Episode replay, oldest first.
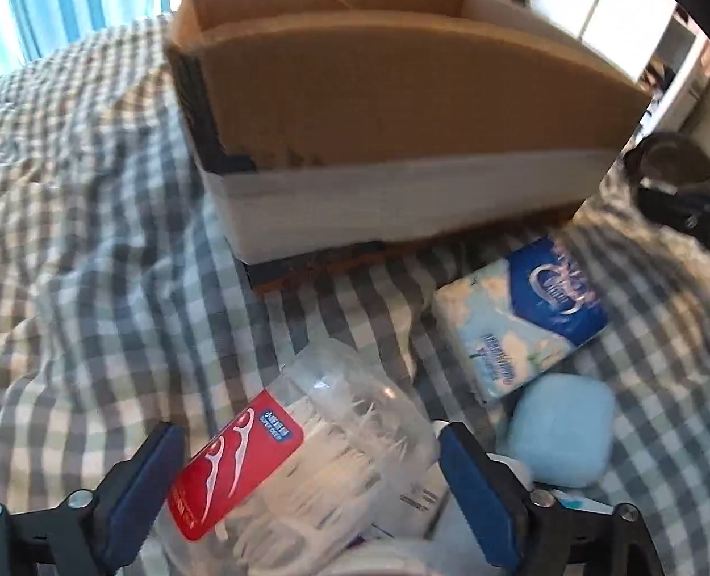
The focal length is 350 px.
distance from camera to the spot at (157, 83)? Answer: 0.237 meters
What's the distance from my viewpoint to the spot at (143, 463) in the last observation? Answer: 0.069 meters
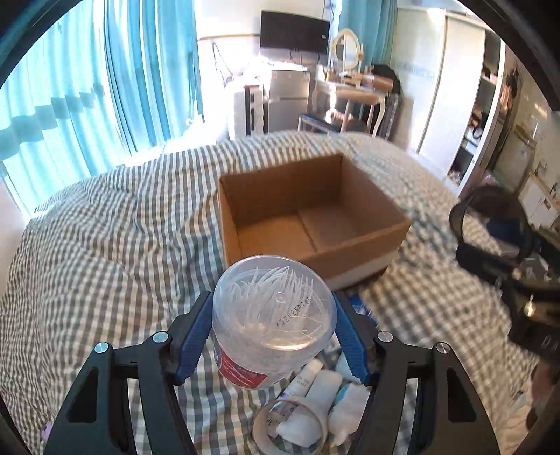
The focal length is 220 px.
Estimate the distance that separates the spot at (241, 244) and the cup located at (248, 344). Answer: 0.290 meters
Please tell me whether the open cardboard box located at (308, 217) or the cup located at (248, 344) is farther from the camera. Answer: the open cardboard box
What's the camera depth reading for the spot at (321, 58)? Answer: 1.651 meters
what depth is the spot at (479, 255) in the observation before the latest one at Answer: 0.176 meters
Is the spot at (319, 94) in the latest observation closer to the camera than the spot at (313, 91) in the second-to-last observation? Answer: no
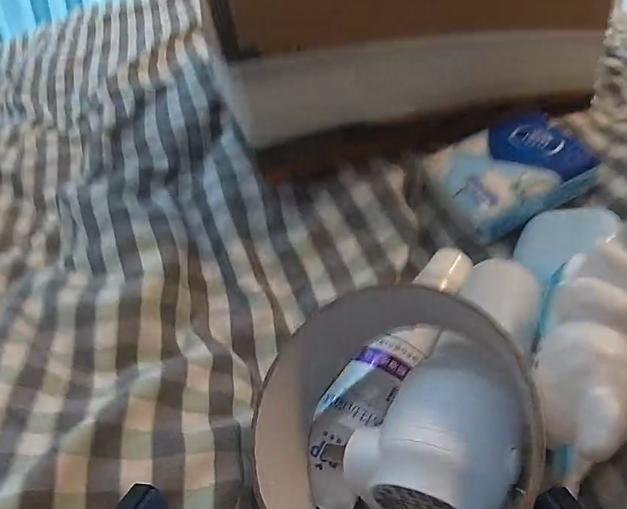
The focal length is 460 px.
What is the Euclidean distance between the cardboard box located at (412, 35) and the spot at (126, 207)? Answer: 0.159 meters
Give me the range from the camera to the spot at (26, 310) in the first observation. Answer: 0.131 meters
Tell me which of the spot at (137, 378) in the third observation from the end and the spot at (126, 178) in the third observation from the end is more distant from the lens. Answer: the spot at (126, 178) in the third observation from the end
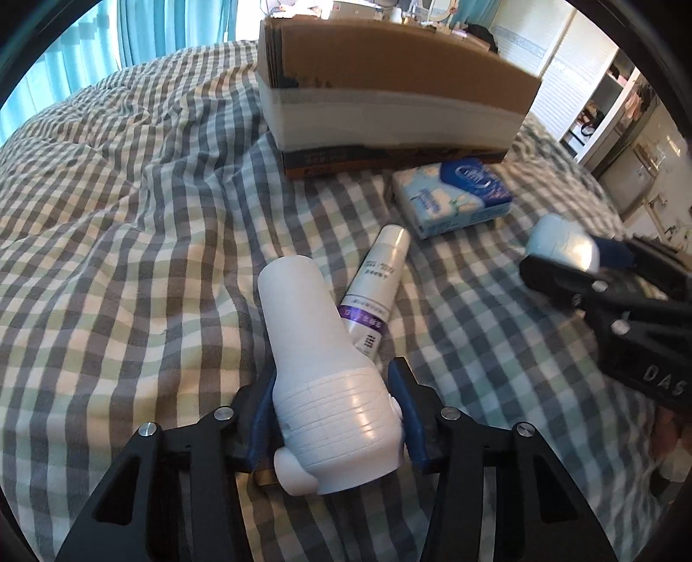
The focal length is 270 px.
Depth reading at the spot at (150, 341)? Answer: 0.096 meters
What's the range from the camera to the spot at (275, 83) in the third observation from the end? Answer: 1.492 meters
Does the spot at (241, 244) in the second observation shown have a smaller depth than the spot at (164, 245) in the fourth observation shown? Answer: no
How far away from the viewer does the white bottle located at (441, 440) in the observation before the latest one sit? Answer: 0.110 meters
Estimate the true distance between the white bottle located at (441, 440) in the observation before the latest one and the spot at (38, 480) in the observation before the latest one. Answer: 0.109 meters
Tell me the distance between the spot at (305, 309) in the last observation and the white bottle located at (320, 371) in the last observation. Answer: 0.028 meters
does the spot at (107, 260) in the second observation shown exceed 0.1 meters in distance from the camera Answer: yes
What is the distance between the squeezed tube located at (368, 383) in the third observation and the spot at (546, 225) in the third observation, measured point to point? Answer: 0.104 meters
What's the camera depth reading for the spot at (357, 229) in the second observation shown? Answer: 0.359 meters
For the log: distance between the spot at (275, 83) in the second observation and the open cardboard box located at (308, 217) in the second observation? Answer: 1.704 meters
